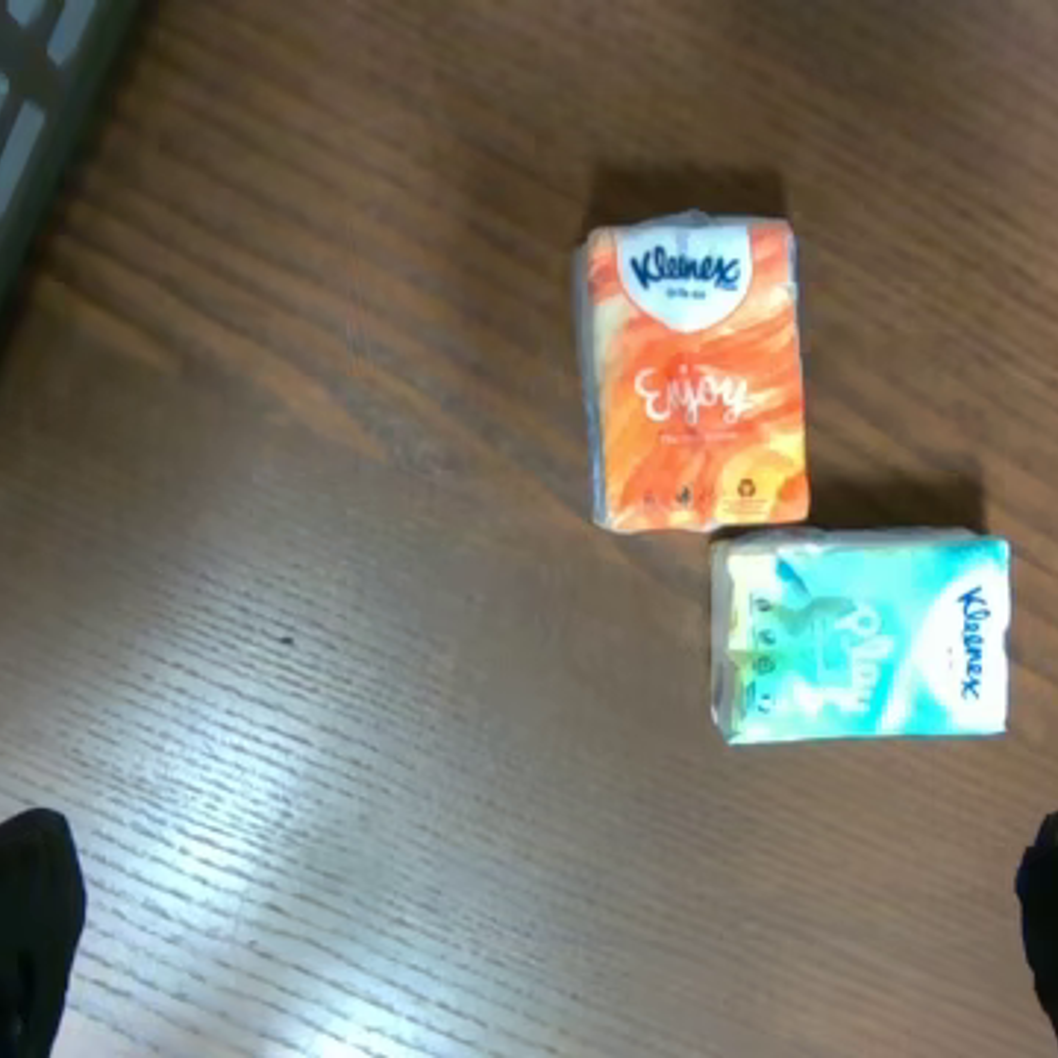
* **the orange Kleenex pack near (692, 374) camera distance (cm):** 23.1
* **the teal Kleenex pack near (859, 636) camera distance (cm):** 23.7
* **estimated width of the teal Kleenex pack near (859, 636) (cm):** 5.2
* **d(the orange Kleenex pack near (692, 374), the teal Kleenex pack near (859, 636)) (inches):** 3.0
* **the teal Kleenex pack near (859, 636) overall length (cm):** 7.5
